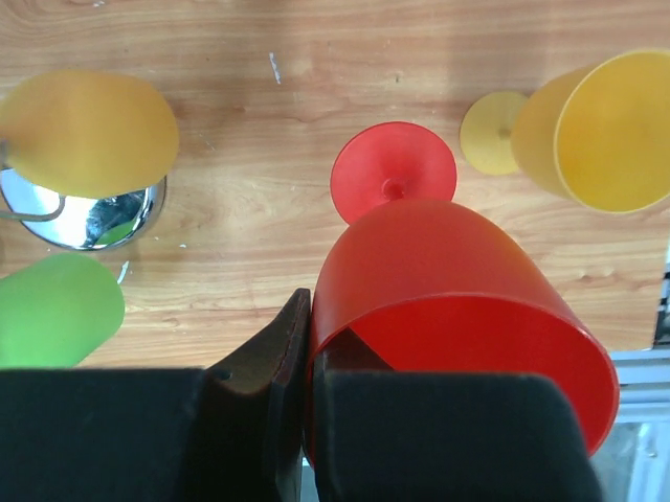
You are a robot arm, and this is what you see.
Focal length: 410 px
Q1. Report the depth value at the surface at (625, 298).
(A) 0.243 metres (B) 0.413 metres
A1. (B) 0.413 metres

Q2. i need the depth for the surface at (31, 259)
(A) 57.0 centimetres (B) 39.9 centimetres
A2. (B) 39.9 centimetres

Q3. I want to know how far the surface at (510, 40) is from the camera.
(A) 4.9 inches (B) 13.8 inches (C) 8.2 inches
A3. (B) 13.8 inches

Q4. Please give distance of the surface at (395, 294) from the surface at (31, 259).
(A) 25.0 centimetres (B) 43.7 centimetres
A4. (B) 43.7 centimetres

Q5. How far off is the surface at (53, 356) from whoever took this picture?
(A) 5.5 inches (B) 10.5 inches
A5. (B) 10.5 inches

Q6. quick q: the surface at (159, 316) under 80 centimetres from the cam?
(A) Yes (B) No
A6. (A) Yes

